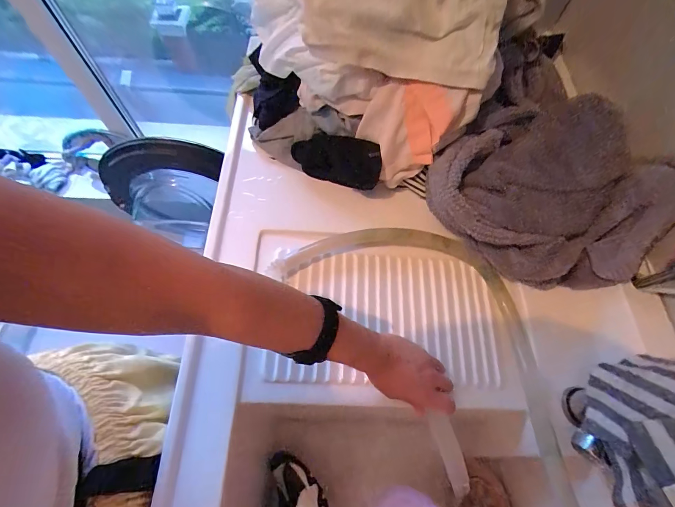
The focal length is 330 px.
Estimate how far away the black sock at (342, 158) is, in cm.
53.5
